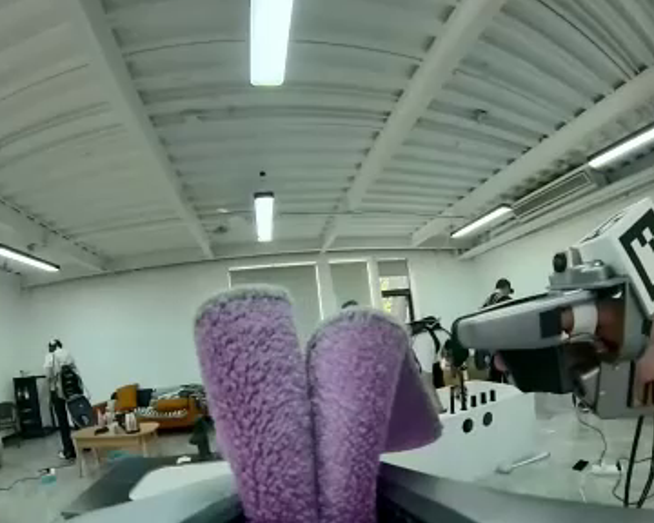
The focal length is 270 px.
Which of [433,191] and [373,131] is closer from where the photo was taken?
[373,131]

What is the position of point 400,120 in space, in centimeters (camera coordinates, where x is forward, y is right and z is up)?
(216.4, 58.5, 114.7)

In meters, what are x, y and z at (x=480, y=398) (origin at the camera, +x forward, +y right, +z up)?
(1.722, 1.165, -0.962)

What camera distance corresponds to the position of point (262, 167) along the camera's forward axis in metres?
2.749

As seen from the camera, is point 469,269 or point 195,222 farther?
point 469,269

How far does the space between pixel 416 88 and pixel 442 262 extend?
148.70 inches

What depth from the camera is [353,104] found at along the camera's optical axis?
2.117 m

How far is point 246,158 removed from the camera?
2.552 meters

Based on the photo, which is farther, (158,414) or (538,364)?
(158,414)

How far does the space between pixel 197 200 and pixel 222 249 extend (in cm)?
150.2

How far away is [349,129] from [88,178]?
245.5cm

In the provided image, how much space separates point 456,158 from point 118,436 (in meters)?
4.564

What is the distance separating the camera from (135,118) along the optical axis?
5.112 feet

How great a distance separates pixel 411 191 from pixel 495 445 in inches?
120.44

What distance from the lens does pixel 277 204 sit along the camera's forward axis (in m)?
3.511

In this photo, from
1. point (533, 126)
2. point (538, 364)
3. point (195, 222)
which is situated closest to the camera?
point (538, 364)

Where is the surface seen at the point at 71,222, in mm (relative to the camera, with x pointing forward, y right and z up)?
(2658, -3066, 652)

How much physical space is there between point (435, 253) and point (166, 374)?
205.98 inches

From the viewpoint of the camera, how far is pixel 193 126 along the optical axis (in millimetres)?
2010

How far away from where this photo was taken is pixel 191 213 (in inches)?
121.52

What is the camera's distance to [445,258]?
511.3 cm

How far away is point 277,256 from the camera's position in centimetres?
466.9

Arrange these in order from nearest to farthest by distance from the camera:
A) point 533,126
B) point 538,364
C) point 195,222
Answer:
point 538,364 → point 533,126 → point 195,222
